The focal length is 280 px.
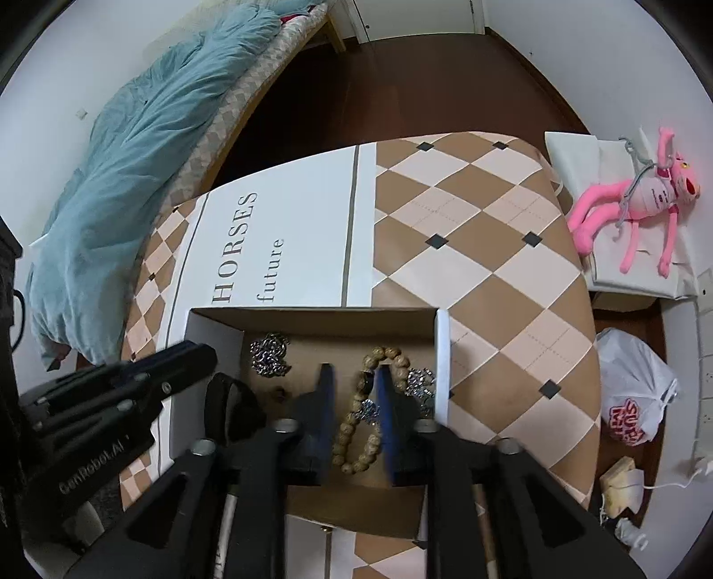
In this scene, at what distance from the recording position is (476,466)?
0.059 meters

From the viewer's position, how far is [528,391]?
156 mm

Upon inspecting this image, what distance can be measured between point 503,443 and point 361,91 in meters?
1.429

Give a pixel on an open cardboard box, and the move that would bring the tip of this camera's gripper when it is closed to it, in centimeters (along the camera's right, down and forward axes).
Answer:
(312, 314), offset (-2.6, -3.0, 3.0)

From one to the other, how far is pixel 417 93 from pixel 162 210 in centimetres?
111.2

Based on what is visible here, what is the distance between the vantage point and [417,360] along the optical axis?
186 mm

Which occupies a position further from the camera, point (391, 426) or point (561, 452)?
point (561, 452)

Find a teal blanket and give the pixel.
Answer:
(134,156)

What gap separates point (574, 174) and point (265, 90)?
915 millimetres

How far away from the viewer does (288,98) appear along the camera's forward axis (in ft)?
3.940

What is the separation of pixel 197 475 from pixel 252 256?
0.797 feet

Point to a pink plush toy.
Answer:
(642, 201)

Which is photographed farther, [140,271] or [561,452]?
[140,271]

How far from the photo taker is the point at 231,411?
171 mm

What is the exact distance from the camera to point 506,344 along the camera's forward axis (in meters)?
0.172

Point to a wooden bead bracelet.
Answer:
(357, 428)

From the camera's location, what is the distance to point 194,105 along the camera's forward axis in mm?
390

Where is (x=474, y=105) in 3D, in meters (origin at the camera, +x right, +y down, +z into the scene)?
(0.485, -0.795, 0.817)

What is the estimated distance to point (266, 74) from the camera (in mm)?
597

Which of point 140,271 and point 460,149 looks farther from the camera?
point 140,271

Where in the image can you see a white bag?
[633, 397]

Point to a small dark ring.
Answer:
(366, 382)

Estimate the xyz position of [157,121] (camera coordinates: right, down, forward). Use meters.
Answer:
(-0.385, -0.355, 0.344)
